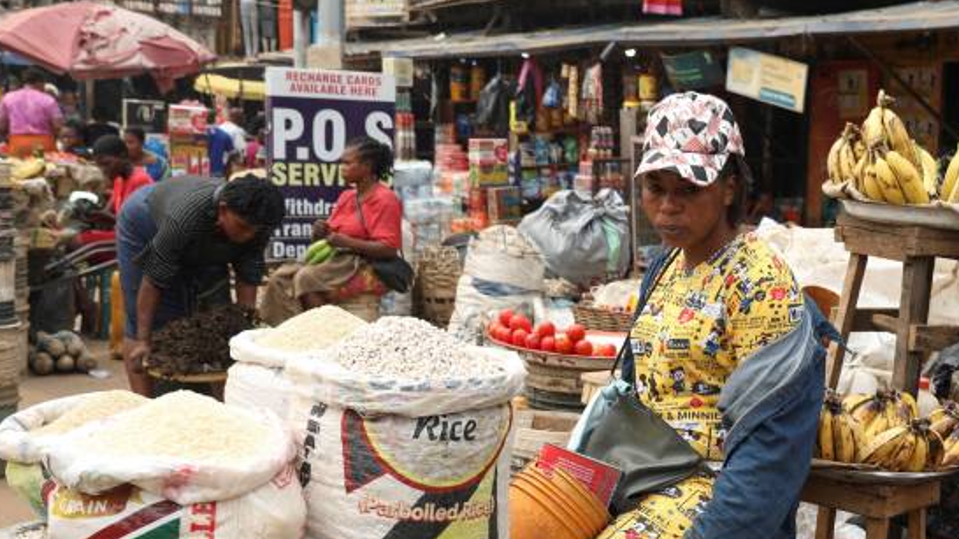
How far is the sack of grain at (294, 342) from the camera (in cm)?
298.0
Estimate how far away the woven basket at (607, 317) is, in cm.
679.3
